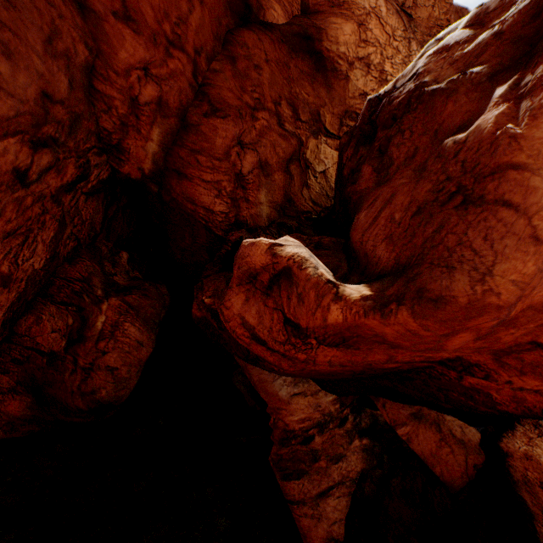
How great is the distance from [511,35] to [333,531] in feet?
46.5

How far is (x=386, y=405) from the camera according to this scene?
36.0 ft

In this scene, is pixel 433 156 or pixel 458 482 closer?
pixel 433 156

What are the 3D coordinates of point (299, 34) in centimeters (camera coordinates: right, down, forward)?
(128, -1071, 1227)

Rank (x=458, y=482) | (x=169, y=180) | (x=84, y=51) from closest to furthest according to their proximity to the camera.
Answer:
(x=458, y=482), (x=84, y=51), (x=169, y=180)

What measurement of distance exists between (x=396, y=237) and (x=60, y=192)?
12736 millimetres

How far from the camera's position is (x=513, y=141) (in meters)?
3.79

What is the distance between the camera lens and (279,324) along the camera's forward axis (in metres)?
6.22

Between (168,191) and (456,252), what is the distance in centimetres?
1389

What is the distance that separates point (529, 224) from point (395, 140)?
3.53 metres

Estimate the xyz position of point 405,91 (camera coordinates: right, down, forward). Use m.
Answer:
(3.16, -4.27, 6.43)

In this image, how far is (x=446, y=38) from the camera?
20.3ft

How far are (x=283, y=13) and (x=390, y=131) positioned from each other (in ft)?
35.2

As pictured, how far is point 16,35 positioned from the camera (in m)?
8.17

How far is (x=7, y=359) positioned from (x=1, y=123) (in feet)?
28.5

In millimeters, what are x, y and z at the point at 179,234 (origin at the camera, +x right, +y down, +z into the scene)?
(-4919, -1972, 14508)

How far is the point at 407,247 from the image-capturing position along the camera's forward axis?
467cm

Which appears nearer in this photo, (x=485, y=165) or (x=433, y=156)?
(x=485, y=165)

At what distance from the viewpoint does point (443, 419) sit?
9.98m

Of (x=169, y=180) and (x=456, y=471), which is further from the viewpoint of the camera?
(x=169, y=180)

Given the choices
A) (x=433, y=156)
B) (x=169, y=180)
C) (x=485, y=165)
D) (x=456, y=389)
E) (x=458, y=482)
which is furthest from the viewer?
(x=169, y=180)

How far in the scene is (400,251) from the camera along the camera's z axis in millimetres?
4793

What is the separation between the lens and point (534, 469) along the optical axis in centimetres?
689
